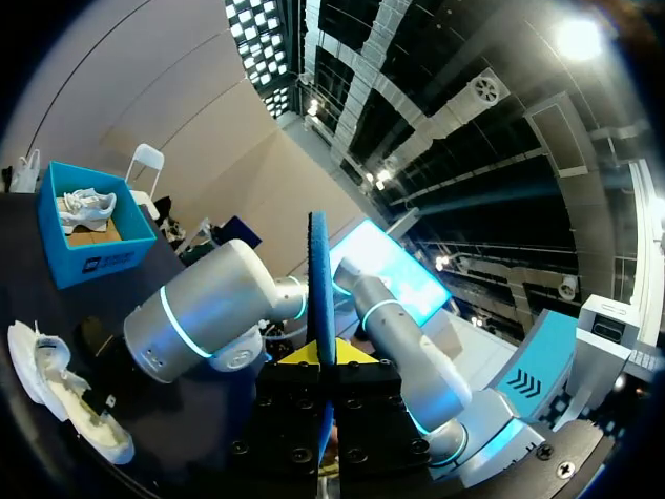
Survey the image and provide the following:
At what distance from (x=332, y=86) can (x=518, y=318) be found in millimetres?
10161

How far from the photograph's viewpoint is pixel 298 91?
23.397ft

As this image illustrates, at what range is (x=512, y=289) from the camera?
5.438m

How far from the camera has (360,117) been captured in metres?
5.750

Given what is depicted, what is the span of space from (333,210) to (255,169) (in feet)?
3.338

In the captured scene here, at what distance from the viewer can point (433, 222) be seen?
745.4 cm

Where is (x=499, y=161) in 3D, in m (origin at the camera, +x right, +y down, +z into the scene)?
(3.673, -1.967, 3.588)

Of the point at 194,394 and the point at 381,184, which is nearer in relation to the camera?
the point at 194,394

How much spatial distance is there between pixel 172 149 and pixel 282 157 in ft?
4.155

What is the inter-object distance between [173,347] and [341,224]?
2.140 meters

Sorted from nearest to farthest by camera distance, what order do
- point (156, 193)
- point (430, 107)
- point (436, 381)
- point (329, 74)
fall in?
1. point (436, 381)
2. point (156, 193)
3. point (430, 107)
4. point (329, 74)

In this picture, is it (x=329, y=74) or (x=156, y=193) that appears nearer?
(x=156, y=193)

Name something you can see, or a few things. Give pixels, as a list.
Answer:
- insole (318, 279)
- white shoe (56, 379)

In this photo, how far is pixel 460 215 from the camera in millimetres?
6012

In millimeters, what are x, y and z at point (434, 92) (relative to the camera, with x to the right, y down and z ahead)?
(2195, -3395, 3549)

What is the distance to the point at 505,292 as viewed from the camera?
19.432ft

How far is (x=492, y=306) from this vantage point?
6.708 metres

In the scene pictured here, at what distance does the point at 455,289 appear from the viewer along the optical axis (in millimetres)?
8282
